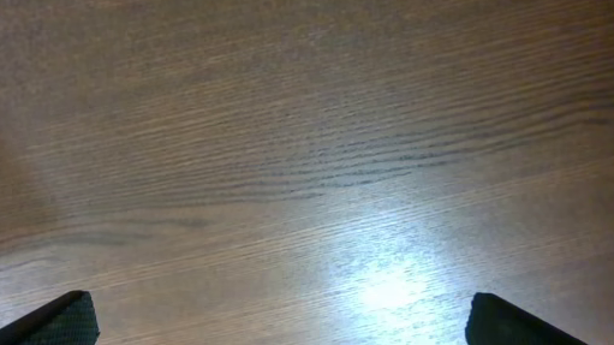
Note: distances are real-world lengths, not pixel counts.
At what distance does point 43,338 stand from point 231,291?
0.192 meters

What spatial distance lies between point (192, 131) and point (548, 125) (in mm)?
218

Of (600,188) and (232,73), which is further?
(600,188)

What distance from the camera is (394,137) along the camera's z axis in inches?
9.42

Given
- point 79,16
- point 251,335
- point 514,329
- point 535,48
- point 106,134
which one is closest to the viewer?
point 514,329

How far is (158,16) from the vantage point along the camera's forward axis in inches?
7.80

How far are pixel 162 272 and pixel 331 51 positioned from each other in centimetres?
17.2

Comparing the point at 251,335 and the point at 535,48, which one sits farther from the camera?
the point at 251,335

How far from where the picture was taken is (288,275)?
0.854 ft

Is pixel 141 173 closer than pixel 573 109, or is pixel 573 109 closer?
pixel 141 173

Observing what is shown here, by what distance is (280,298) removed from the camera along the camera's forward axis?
265 mm

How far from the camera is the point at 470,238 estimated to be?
0.270 metres

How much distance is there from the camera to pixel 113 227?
0.232 metres

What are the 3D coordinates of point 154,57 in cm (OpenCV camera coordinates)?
(-8.3, -6.3, 20.4)

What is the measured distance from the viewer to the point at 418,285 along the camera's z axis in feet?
0.909

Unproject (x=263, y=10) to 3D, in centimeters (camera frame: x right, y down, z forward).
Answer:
(-2.3, -8.6, 20.5)

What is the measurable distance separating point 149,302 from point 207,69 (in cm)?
15.7

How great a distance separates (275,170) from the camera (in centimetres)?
23.5

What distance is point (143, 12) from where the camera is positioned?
19.7 centimetres

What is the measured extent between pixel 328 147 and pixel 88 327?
6.61 inches

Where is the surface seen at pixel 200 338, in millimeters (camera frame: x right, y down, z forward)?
(-75, 115, 267)

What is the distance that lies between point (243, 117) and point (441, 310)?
197 millimetres

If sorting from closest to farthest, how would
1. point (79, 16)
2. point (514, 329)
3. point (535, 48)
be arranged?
point (514, 329)
point (79, 16)
point (535, 48)
